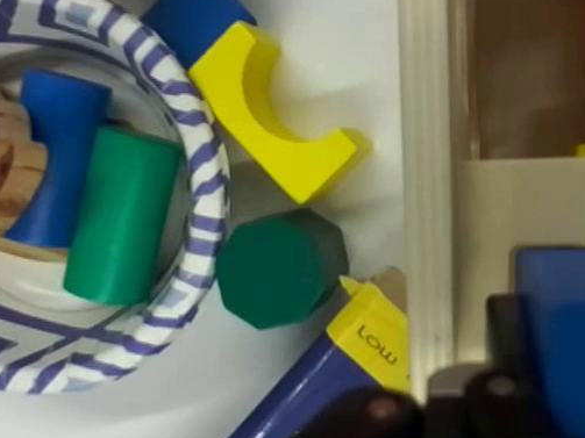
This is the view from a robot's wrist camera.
Range to the box @ <426, 92> (centimeters)?
~17.0 centimeters
checking depth order, the spot at <576, 208> or the green block @ <282, 266> nearer the camera?
the spot at <576, 208>
What distance separates the yellow arch @ <254, 117> from the camera (centimeters)?
~29.3 centimeters
i need the depth for the spot at <343, 145>
Report lengths in centimeters.
~28.9 centimeters
Distance of the spot at <363, 150> from the lens (centimeters)?
~30.0 centimeters
is the camera less than 20 centimeters away from the spot at <486, 30>
Yes or no?
no
